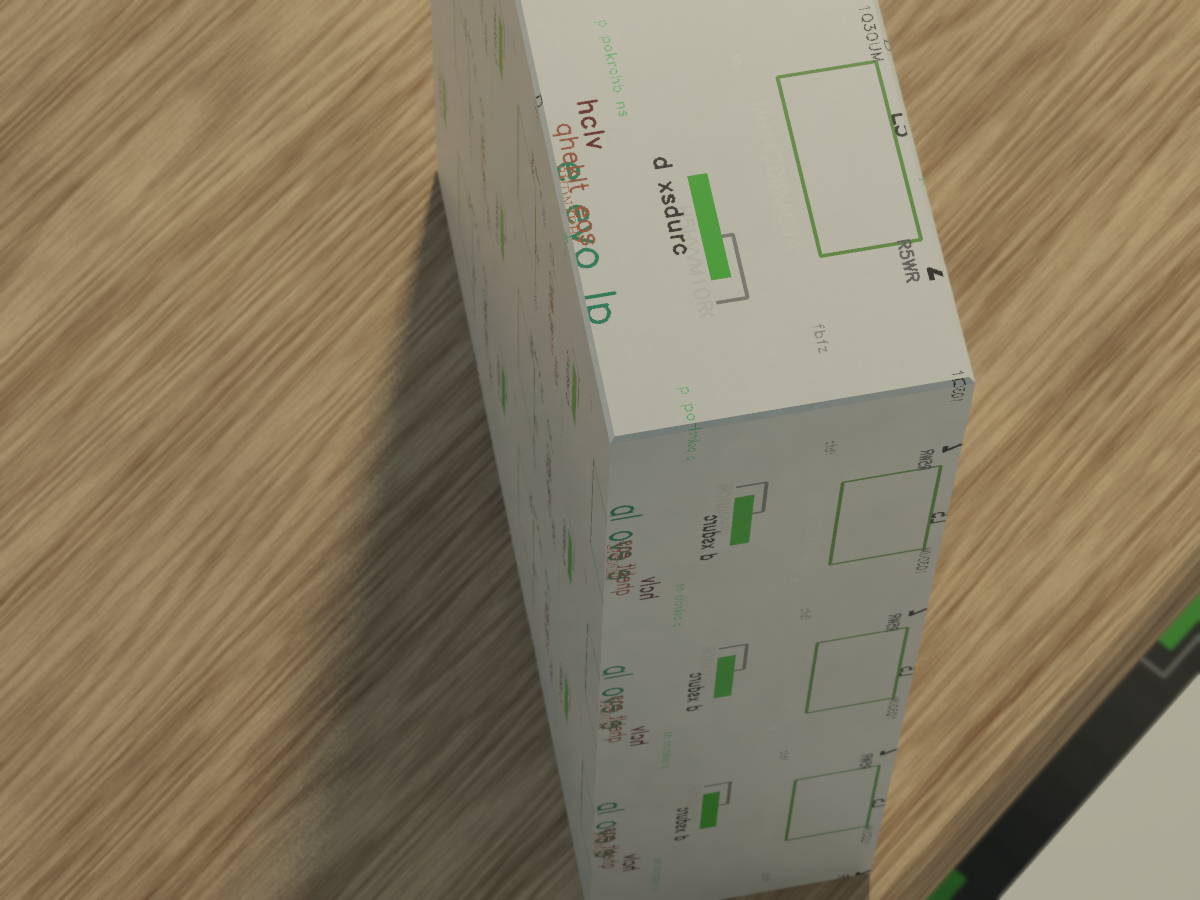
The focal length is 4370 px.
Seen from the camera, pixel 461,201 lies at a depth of 32.7 inches.
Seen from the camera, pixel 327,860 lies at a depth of 32.2 inches.
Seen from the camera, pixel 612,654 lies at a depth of 27.4 inches.
